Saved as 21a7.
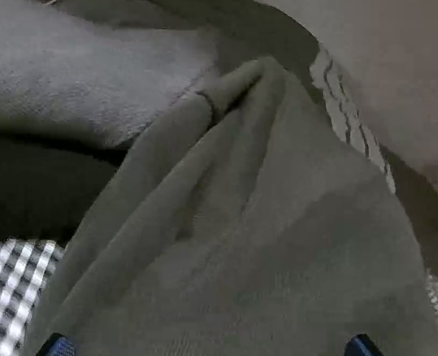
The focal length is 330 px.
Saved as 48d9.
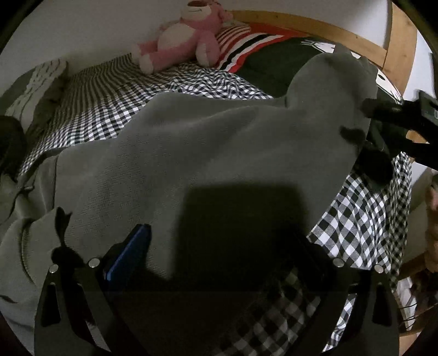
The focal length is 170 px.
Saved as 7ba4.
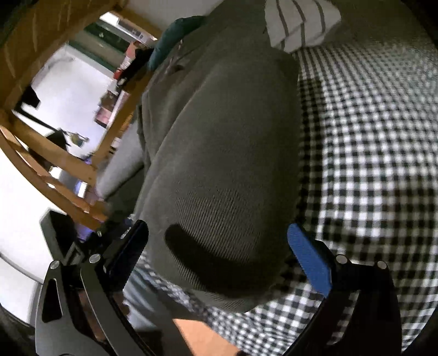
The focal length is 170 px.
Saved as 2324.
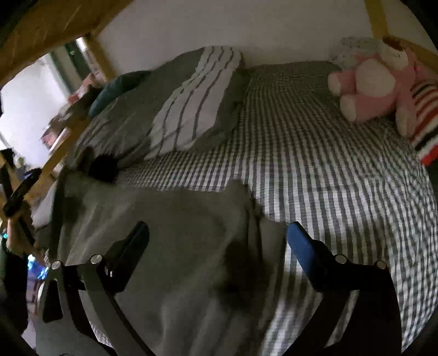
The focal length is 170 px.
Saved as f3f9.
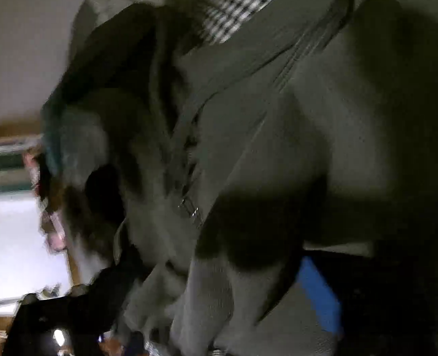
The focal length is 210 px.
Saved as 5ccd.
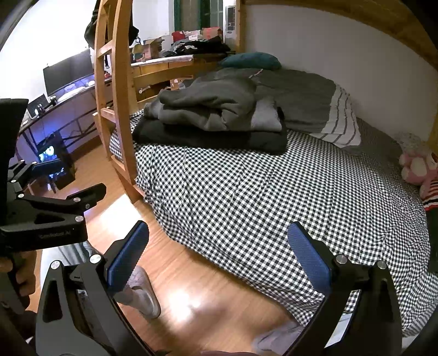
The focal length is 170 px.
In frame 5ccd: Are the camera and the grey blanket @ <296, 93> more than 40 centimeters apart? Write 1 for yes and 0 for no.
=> 1
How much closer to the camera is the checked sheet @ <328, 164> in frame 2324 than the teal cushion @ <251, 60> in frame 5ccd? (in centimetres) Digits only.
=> 67.8
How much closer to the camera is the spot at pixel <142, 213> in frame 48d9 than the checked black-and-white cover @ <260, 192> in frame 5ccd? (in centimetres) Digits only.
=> 32.3
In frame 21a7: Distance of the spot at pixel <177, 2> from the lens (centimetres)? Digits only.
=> 61.2
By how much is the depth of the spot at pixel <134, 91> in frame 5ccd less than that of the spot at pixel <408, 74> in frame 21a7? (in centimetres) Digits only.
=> 39.3
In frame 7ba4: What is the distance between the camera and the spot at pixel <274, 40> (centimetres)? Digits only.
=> 29.2
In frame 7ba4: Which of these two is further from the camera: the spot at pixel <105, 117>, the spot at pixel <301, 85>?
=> spot at pixel <105, 117>
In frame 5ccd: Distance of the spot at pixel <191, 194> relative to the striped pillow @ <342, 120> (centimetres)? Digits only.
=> 74.8
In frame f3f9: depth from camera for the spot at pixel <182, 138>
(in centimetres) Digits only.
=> 17.5
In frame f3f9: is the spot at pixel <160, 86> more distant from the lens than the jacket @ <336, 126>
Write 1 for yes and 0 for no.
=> 1
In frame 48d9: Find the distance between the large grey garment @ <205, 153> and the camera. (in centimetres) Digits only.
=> 12.9
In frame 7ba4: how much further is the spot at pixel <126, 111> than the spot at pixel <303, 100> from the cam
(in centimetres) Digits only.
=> 62.9
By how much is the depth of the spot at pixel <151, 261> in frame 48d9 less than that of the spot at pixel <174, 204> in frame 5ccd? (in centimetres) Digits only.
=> 38.9
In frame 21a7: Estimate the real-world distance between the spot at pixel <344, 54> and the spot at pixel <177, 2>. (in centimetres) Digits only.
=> 71.4
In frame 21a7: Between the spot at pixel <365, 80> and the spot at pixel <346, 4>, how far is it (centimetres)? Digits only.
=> 29.3
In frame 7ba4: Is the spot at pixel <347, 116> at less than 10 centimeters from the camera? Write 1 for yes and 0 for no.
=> 0
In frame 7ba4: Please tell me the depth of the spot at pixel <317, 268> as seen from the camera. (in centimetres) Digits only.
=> 6.9
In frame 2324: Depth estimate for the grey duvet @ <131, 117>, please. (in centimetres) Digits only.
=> 58.4
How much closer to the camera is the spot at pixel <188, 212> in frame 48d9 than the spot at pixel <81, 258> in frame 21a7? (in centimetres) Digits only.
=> 2.1
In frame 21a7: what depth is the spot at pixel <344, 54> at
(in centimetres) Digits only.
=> 109.5
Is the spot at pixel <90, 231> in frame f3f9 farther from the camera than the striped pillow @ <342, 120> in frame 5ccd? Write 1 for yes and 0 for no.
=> 0
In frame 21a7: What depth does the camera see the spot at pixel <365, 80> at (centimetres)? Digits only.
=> 112.5
